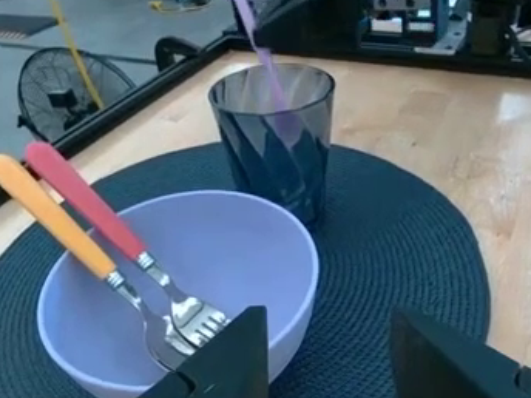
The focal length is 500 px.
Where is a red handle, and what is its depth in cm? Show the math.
Pixel: (43, 158)
Edges: (29, 144), (138, 253)
Apparent size = √((138 − 29)² + (253 − 144)²) = 154 px
Physical size ≈ 9.1 cm
Depth = focal length × physical size ÷ apparent size = 500 × 9.1 ÷ 154 = 29.5 cm
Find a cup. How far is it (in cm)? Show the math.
Pixel: (272, 119)
Edges: (220, 138), (330, 146)
Apparent size = √((330 − 220)² + (146 − 138)²) = 110 px
Physical size ≈ 7.7 cm
Depth = focal length × physical size ÷ apparent size = 500 × 7.7 ÷ 110 = 35.0 cm
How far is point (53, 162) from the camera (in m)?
0.29
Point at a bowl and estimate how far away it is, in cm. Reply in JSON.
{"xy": [229, 242], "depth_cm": 31.6}
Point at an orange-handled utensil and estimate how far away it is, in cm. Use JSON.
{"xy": [170, 350], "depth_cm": 27.1}
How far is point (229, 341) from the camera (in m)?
0.09
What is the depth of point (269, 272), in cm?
30.0
